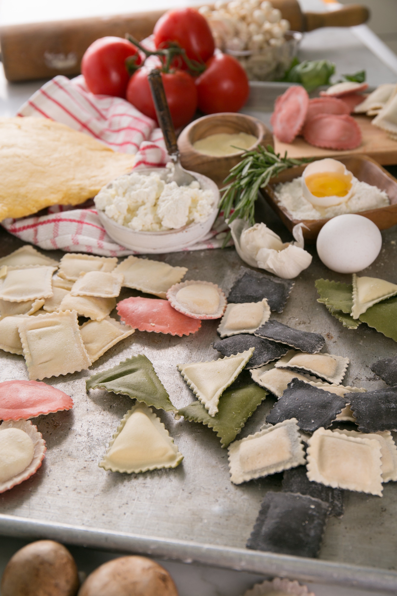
What is the longest measurement of the ricotta cheese at column 154, row 202? In centimeters, please.
approx. 11.1 cm
What's the overall length of the small wooden bowl at column 217, row 127? In centimeters, please.
approx. 9.3 cm
Quick one: is the white ceramic bowl at column 166, row 235 under 8.1 cm wide? Write 1 for yes and 0 for no.
0
